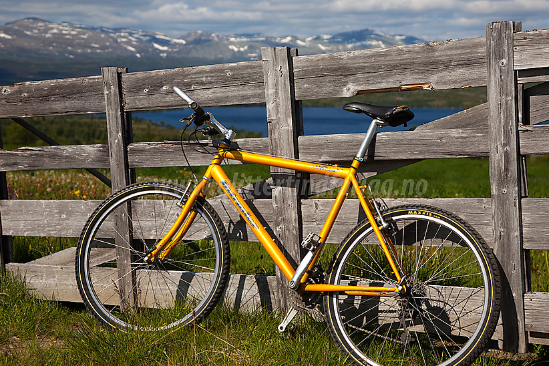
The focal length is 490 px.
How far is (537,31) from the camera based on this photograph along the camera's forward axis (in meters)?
3.34

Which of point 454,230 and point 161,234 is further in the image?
point 161,234

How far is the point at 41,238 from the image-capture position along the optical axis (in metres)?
6.13

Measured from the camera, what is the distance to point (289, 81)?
157 inches

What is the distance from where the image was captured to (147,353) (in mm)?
3599

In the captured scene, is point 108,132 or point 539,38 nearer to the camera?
point 539,38

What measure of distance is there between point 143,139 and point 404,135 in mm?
36762

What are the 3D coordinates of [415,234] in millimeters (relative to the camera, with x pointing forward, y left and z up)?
(3801, -1079, -397)

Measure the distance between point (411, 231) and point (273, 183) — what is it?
3.87 ft

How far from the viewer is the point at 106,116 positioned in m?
4.64

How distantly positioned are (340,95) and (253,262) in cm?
236

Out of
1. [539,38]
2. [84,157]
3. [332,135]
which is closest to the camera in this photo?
[539,38]

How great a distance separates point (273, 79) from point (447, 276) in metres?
2.48

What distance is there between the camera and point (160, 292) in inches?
182

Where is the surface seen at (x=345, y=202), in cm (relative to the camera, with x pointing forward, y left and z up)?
(407, -59, -16)

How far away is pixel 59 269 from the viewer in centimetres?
498

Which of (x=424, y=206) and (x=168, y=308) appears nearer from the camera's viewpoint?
(x=424, y=206)

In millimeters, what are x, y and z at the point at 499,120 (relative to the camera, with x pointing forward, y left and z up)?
(3468, -1579, 438)

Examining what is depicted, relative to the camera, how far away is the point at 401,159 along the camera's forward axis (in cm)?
387

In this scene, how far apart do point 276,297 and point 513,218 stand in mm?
1983

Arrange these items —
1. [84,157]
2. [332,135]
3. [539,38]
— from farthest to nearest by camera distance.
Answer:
[84,157] > [332,135] > [539,38]

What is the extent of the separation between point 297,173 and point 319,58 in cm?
95

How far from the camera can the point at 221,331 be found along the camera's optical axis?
3966 millimetres
